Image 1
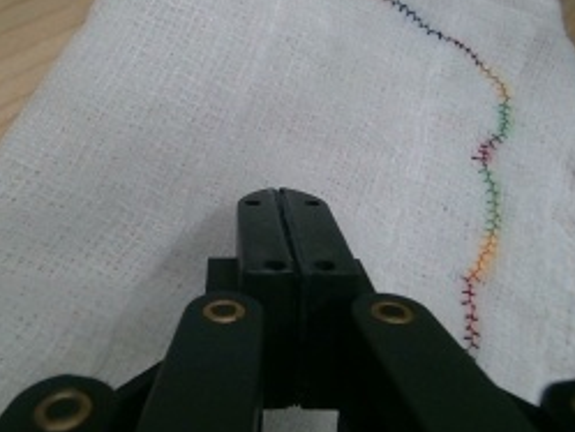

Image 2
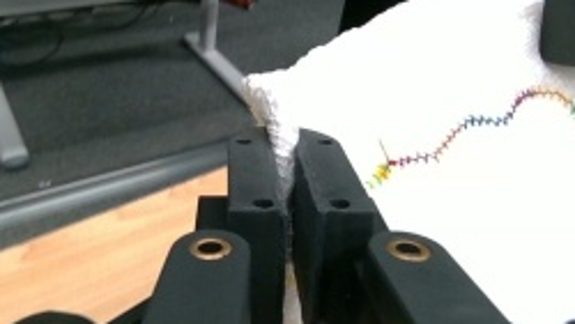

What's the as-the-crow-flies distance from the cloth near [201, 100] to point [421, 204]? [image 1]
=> About 6.6 cm apart.
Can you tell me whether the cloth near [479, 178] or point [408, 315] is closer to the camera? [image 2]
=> point [408, 315]
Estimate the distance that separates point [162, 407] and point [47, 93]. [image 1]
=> About 9.6 cm.
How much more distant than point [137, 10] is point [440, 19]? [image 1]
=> It's 3.4 cm farther away.
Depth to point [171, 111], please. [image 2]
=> Maybe 153.2 cm.
